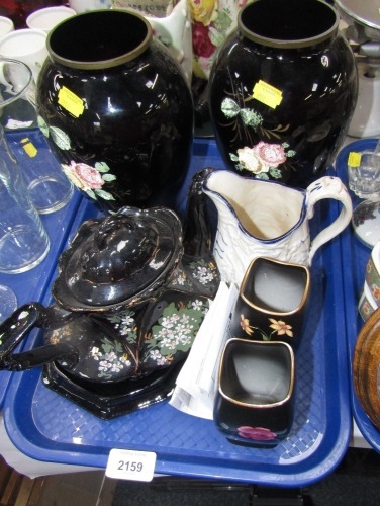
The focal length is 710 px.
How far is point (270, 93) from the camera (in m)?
0.722
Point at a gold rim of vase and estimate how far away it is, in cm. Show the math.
Pixel: (106, 61)
Endpoints: (48, 51), (152, 34)
Size in the image = √((152 - 48)² + (51 - 34)²) = 105 px
Physical size ≈ 10.3 cm
Depth = focal length · physical size / size in the image = 710 · 10.3 / 105 = 69.6 cm
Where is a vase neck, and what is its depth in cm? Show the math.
Pixel: (99, 39)
Endpoints: (48, 48), (152, 31)
Size in the image = √((152 - 48)² + (48 - 31)²) = 105 px
Physical size ≈ 11.3 cm
Depth = focal length · physical size / size in the image = 710 · 11.3 / 105 = 76.4 cm
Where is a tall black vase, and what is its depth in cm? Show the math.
Pixel: (116, 110)
Endpoints: (84, 13), (149, 205)
Size in the image = √((149 - 84)² + (205 - 13)²) = 203 px
Physical size ≈ 21.1 cm
Depth = focal length · physical size / size in the image = 710 · 21.1 / 203 = 73.8 cm
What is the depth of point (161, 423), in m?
0.764
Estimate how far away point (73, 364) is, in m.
0.743
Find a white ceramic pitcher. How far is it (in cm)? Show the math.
Pixel: (269, 220)
Endpoints: (217, 227), (352, 208)
Size in the image = √((352 - 217)² + (227 - 208)²) = 136 px
Physical size ≈ 14.3 cm
Depth = focal length · physical size / size in the image = 710 · 14.3 / 136 = 74.7 cm
